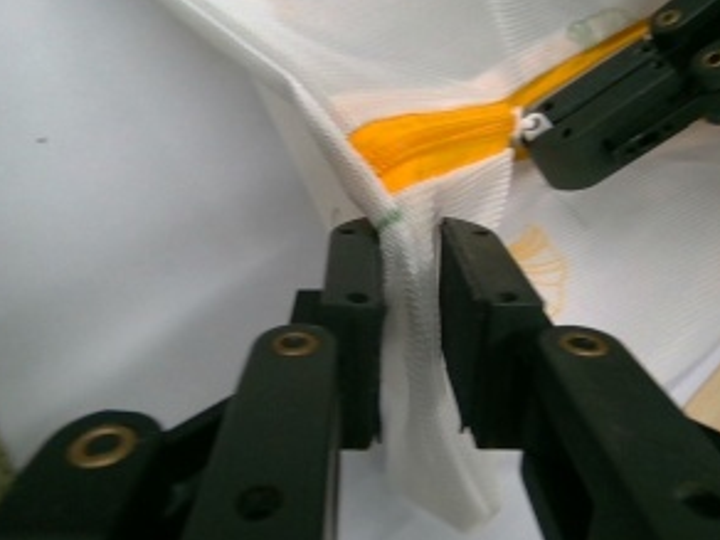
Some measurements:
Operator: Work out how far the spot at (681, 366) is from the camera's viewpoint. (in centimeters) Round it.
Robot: 18
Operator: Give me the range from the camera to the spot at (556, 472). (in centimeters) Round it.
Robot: 7
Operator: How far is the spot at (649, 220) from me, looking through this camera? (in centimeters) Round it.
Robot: 19
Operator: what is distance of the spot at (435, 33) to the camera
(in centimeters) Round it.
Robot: 17
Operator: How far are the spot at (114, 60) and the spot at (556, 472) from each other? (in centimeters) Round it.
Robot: 17
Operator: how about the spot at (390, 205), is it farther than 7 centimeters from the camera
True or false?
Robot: True
